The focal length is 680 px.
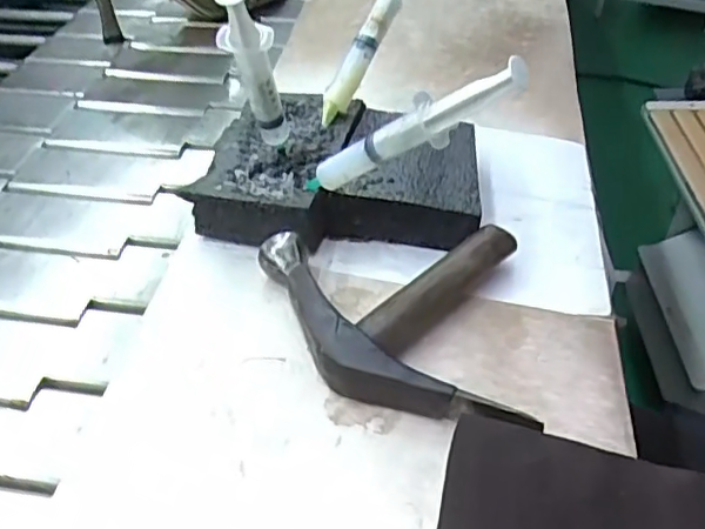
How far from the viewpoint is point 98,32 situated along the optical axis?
2.487 feet

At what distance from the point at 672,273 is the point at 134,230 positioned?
90.2 centimetres

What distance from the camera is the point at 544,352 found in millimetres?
344

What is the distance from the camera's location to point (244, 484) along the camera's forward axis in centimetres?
29.4

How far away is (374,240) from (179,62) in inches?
16.01

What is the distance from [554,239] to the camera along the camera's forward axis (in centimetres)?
40.9

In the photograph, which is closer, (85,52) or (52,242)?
(52,242)

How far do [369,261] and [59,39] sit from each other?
0.554 metres

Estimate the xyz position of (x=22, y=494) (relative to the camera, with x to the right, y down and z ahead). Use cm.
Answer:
(-17.1, 11.9, 35.3)

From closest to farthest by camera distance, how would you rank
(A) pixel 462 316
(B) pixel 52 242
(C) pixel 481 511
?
1. (C) pixel 481 511
2. (A) pixel 462 316
3. (B) pixel 52 242

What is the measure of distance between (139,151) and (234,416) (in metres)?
0.354

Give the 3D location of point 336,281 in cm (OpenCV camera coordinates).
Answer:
(-0.9, 1.0, 38.3)

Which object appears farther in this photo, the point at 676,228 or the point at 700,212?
the point at 676,228

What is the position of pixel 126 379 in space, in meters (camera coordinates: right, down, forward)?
(-0.131, 0.066, 0.394)

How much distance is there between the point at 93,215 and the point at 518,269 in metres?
0.327

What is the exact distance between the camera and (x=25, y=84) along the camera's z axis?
2.226 ft

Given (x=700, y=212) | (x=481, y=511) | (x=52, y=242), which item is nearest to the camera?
(x=481, y=511)

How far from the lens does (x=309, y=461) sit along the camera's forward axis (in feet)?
0.993

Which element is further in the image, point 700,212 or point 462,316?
point 700,212

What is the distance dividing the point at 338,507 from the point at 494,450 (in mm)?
69

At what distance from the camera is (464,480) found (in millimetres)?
277

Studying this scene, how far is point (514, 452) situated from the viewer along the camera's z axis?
28.3 centimetres

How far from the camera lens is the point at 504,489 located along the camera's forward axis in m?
0.273
